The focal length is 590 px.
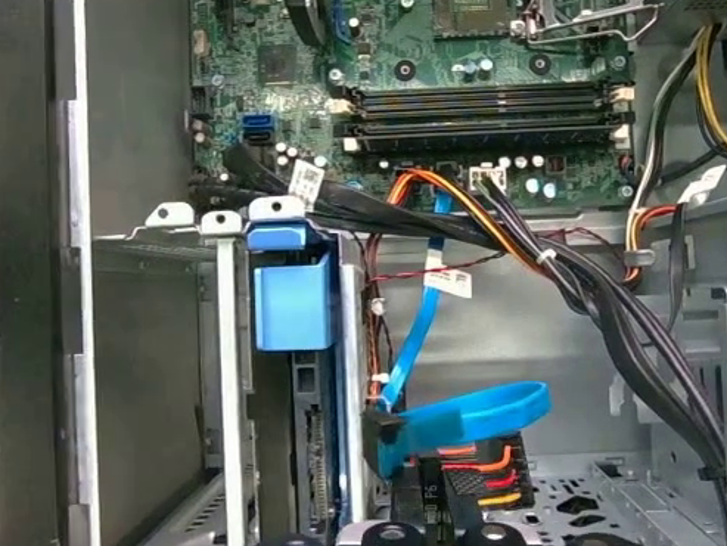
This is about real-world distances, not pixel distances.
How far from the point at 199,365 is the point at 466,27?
243mm

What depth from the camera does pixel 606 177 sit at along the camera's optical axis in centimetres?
31.5

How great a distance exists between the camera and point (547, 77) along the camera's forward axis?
12.50 inches

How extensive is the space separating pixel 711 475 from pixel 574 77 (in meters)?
0.21

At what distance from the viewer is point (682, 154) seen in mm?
320

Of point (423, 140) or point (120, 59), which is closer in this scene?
point (120, 59)

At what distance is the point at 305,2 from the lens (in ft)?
0.86

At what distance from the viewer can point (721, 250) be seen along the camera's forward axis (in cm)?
22.9

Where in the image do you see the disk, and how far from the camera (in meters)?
(313,410), 0.189 meters

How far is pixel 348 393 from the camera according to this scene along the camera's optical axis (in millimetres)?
194

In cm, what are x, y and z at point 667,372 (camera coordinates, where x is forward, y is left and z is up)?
(22.0, -11.8, -3.9)

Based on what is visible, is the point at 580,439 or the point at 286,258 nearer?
the point at 286,258

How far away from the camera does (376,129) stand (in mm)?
316

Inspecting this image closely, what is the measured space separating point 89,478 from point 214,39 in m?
0.25

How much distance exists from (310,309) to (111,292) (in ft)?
0.34

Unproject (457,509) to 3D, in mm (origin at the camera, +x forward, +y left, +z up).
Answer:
(133, -22, -54)

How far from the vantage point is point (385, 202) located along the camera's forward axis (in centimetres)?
25.5
